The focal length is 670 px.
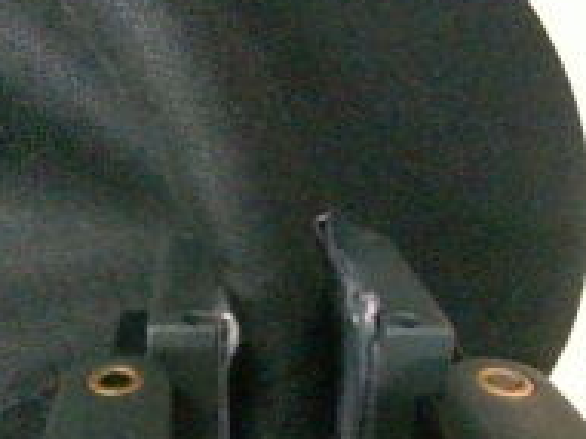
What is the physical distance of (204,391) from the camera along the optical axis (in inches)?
3.10

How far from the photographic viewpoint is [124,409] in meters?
0.068

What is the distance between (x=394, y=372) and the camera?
79 millimetres

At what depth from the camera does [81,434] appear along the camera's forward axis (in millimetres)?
64
